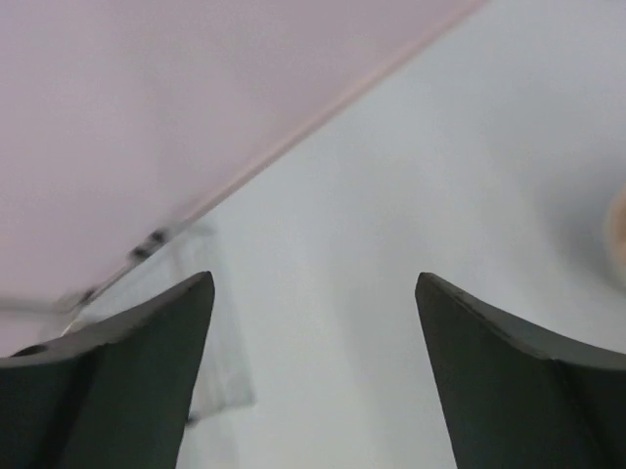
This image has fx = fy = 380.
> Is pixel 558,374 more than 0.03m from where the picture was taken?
Yes
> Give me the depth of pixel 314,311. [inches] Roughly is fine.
It's about 21in away.
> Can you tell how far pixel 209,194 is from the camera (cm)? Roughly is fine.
The camera is 67cm from pixel 209,194.
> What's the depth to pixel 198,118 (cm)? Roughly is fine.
Approximately 53cm.
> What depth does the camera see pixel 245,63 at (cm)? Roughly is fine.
Roughly 48cm from the viewpoint.
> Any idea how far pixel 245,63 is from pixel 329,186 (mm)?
Somewhere around 203mm.
